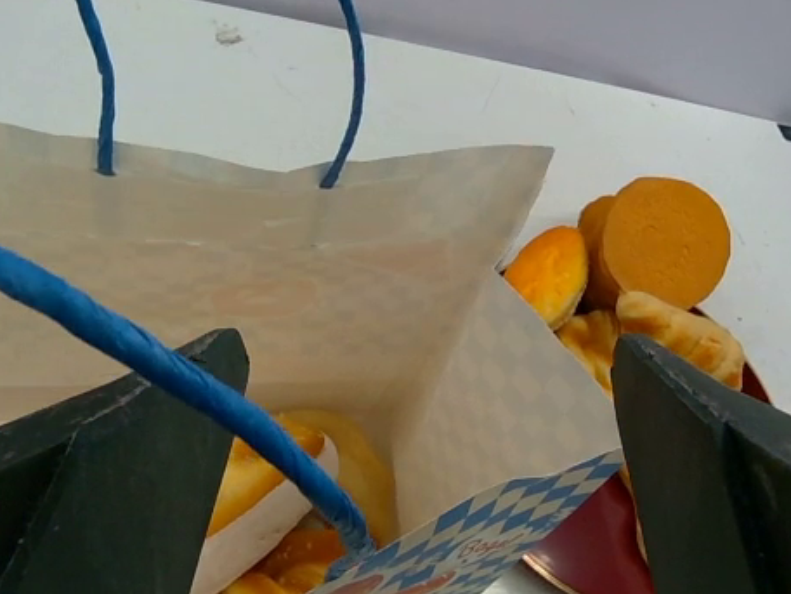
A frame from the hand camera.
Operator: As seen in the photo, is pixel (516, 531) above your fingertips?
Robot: No.
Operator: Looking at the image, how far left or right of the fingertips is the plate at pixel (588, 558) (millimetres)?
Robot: It comes to 101 millimetres to the right.
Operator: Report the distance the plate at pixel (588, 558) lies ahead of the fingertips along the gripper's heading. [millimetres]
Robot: About 63 millimetres.
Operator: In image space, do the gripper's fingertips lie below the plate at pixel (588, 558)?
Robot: No.
